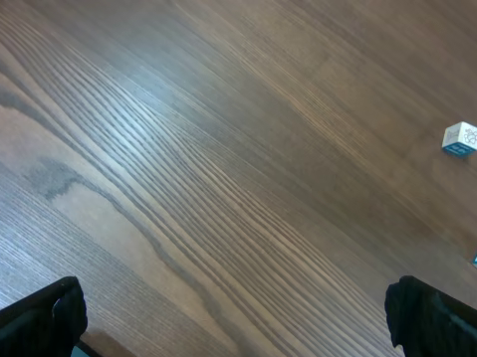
- How far ahead of your fingertips is the baseball cube at (462, 135), counting only the way the gripper faces?
- 32.9 cm
- How far is the baseball cube at (462, 135) displaced sideways from the gripper fingers?
- right by 28.7 cm
